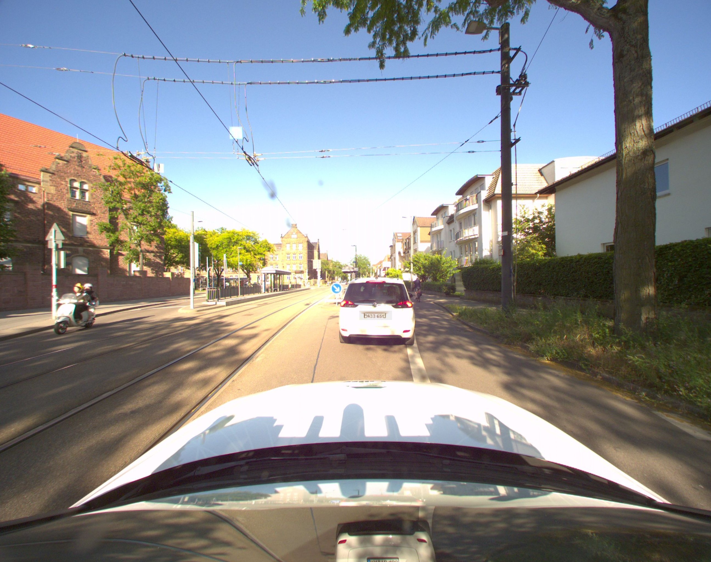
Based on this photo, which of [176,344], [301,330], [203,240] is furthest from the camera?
[203,240]

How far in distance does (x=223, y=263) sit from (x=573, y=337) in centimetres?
5413

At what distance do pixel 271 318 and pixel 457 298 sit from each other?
14638 millimetres

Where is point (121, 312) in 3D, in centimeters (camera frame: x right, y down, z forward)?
(-1360, 185, 1517)

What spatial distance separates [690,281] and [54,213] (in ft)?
156

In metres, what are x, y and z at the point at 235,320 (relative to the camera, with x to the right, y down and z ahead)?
(-5.08, 1.67, 10.82)

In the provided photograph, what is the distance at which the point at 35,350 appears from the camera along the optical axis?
6480 mm

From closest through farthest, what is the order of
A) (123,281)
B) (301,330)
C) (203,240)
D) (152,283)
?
(301,330)
(123,281)
(152,283)
(203,240)

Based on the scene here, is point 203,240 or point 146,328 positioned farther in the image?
point 203,240

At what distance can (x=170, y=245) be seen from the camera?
178ft

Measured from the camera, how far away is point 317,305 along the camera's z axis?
656 inches

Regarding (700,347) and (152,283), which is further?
(152,283)

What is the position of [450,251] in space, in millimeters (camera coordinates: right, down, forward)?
(11598, -3502, 34278)

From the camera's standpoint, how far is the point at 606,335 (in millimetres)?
4916

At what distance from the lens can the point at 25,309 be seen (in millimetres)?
14969

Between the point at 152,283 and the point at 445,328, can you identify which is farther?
the point at 152,283

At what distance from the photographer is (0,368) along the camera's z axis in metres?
5.12

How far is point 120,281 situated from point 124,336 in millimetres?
19165

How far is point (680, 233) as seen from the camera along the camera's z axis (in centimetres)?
1059

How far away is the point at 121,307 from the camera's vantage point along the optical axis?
17.1m

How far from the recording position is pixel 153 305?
1934 cm

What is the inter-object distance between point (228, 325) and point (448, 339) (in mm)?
7573

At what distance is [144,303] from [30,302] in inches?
250
